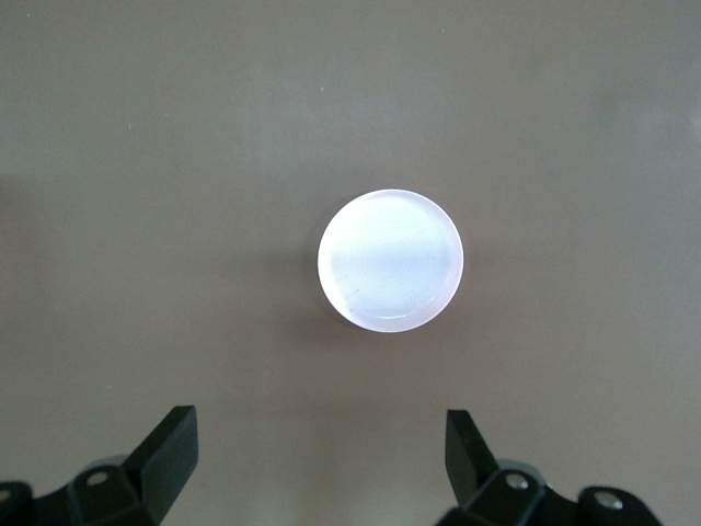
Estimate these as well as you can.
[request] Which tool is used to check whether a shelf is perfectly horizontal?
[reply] A spirit level
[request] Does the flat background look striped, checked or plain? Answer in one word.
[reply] Plain
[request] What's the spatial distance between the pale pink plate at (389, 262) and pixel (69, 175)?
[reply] approx. 16.5 inches
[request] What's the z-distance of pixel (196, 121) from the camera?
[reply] approx. 20.4 inches
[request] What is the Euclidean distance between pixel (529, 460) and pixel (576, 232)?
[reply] approx. 13.3 inches
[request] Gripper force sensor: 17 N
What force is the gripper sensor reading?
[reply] 17 N
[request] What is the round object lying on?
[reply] The round object is lying on a flat grey surface.
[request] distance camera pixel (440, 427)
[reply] approx. 23.8 inches
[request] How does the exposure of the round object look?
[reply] Very bright, nearly washed out
